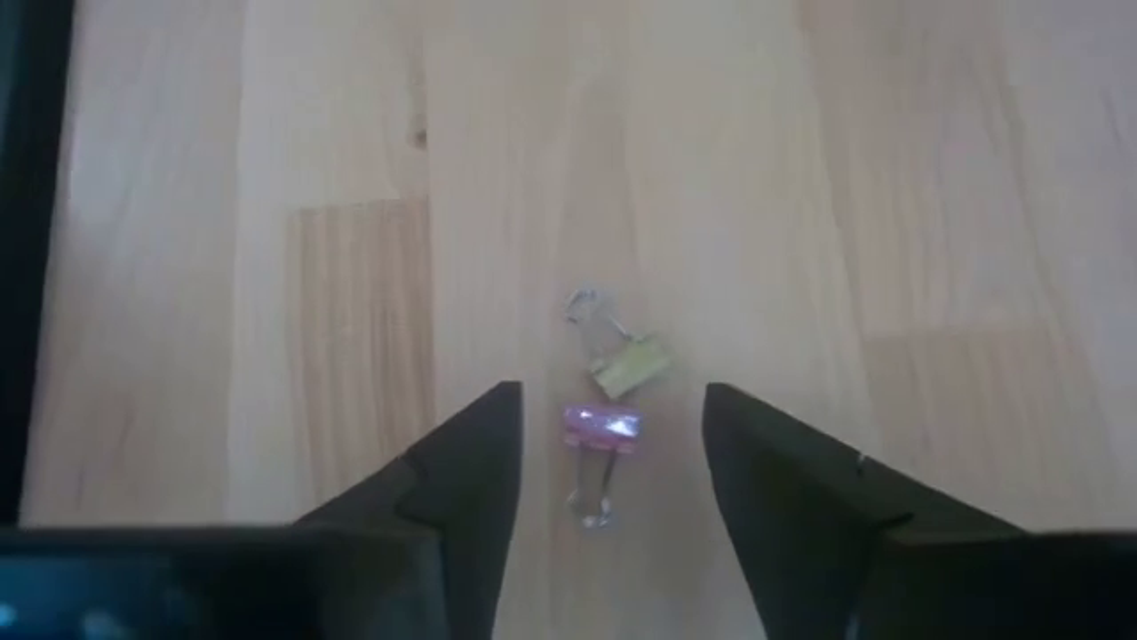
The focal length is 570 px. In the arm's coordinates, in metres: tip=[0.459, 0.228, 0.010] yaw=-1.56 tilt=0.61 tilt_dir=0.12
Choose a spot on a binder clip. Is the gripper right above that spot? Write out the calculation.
Binder clip: at (601, 427)
Where the gripper would land: (624, 419)
Gap right in the image ~ -0.005 m
Gap up in the image ~ -0.002 m
Image right, in the arm's axes = (cos(yaw), sin(yaw)) = (cos(-1.56), sin(-1.56)) = (0.011, -1.000)
Image up, in the arm's axes = (-sin(yaw), cos(yaw)) = (1.000, 0.011)
Move = gap right * image right + gap up * image up = -0.005 * (0.011, -1.000) + (-0.002) * (1.000, 0.011) = (-0.002, 0.005) m
Goal = tip + move = (0.459, 0.228) + (-0.002, 0.005) = (0.457, 0.233) m
Length of the move = sqrt((-0.002)**2 + 0.005**2) = 0.005 m
Lined up (within 0.02 m)? 0.005 < 0.02, so yes
